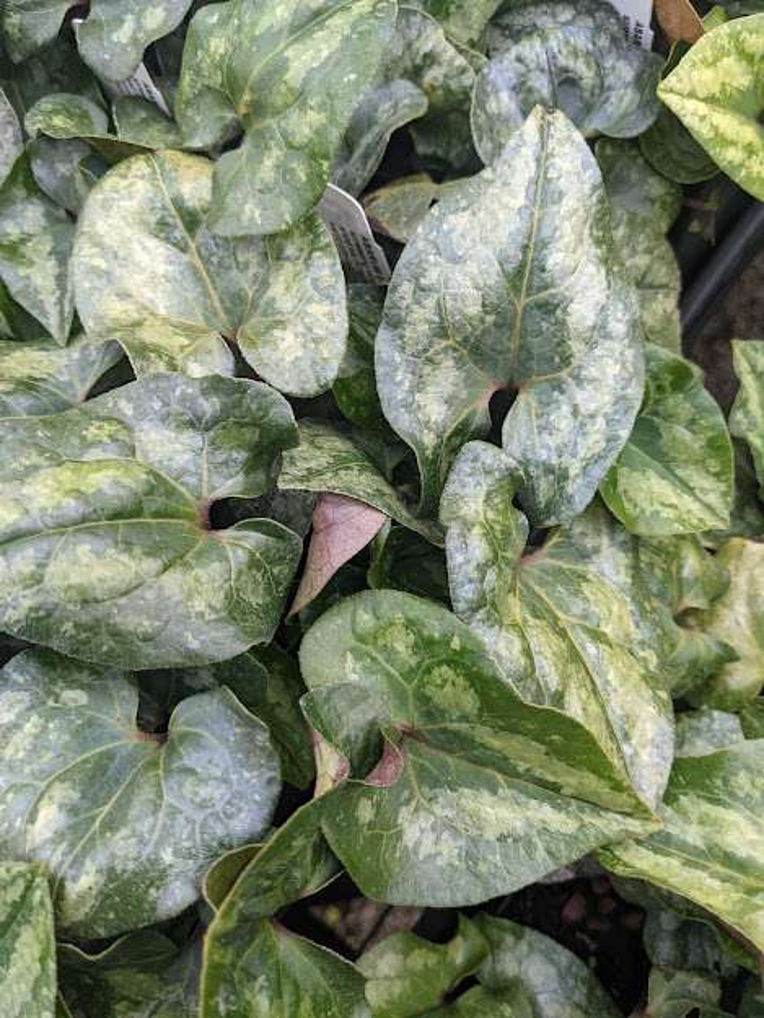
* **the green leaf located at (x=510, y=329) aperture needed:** 78 millimetres
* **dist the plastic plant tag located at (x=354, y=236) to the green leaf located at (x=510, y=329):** 70 millimetres
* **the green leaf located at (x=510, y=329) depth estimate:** 455 millimetres
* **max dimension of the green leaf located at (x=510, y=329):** 125 millimetres
